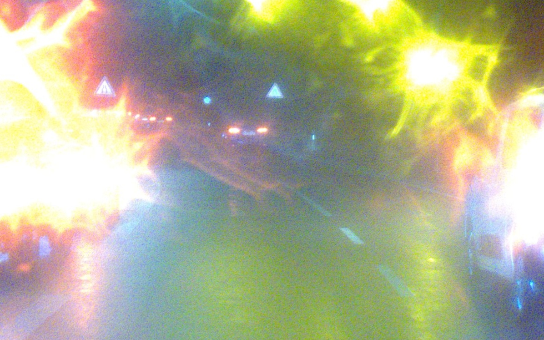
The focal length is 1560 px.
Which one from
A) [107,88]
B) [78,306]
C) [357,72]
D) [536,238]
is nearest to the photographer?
[536,238]

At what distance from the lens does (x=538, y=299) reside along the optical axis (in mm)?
10951

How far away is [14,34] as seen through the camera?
97.6 ft

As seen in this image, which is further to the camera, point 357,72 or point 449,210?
point 357,72

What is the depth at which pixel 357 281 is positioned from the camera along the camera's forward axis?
15.7 meters

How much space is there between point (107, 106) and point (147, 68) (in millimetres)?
2057

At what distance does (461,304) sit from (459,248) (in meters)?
0.40

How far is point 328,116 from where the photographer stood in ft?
254

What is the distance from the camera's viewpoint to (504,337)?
36.3 feet

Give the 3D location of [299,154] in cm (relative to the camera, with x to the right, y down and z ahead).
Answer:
(135, -74, 7741)

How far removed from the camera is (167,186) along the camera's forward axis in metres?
58.8

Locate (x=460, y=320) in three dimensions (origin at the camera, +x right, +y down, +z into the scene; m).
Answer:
(1.34, 1.06, 11.06)

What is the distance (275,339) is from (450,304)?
1.33m

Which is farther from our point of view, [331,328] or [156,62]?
[156,62]

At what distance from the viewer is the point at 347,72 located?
77251mm

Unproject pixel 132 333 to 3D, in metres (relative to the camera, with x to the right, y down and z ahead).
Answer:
(-1.04, 1.21, 11.62)

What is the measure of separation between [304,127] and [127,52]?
800 inches

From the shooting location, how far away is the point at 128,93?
58.6m

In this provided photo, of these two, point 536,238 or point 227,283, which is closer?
point 536,238

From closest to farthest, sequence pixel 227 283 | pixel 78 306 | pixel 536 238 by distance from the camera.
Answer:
pixel 536 238 → pixel 78 306 → pixel 227 283

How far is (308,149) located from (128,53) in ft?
67.1

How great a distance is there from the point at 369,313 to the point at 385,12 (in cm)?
5677

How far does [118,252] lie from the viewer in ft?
60.0
